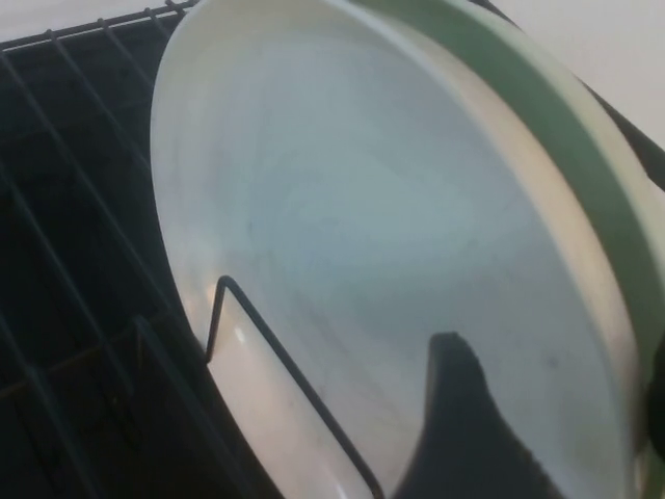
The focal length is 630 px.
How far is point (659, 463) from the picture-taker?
118 millimetres

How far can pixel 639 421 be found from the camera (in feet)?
0.381

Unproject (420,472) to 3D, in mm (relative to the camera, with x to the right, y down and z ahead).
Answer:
(10, 24, 69)

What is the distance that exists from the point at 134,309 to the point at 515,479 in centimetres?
25.9

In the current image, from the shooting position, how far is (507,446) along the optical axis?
0.248 feet

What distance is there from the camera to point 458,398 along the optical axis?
0.088 metres

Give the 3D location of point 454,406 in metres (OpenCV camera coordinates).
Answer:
(0.018, 0.021, 0.086)

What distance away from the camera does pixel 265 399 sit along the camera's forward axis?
0.837 feet

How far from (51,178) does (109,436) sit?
15.0 centimetres

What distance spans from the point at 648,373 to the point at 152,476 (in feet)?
0.673

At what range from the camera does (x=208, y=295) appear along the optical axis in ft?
0.851

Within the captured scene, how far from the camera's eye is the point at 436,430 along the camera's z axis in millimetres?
80

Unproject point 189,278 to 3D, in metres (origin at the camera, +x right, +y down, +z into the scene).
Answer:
(-0.055, 0.009, 0.258)

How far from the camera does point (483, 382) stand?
0.095 metres

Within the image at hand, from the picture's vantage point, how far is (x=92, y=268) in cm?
31.1
